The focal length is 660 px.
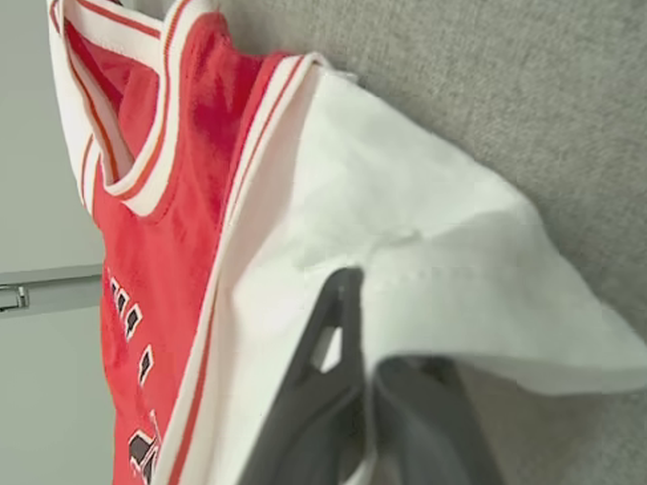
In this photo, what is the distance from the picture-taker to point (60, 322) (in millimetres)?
820

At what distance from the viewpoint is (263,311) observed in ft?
0.508

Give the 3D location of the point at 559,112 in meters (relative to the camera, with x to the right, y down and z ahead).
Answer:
(0.042, -0.023, 0.114)

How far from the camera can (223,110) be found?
18.4 centimetres

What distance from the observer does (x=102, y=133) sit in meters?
0.264

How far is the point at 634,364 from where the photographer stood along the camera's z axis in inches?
4.26

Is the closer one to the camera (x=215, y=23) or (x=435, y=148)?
(x=435, y=148)

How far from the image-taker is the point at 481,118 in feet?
0.419

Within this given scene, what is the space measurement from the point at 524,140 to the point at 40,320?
0.790 meters

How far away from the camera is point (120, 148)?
0.265 metres

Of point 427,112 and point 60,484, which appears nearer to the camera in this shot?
point 427,112

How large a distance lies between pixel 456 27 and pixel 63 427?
2.981 feet

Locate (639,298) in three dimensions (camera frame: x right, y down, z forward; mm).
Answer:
(54, 9, 110)

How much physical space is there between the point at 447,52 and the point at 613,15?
1.42 inches

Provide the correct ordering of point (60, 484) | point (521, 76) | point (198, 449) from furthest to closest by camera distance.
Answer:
1. point (60, 484)
2. point (198, 449)
3. point (521, 76)

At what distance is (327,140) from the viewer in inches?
5.70

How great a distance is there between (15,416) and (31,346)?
0.368ft

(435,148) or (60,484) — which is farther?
(60,484)

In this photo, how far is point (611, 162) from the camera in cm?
10.9

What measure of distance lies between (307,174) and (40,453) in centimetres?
89.9

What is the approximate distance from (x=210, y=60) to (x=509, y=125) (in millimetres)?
92

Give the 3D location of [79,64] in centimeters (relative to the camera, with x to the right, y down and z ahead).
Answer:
(-10.1, -7.4, 27.4)

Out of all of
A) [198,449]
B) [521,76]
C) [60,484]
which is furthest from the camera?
[60,484]
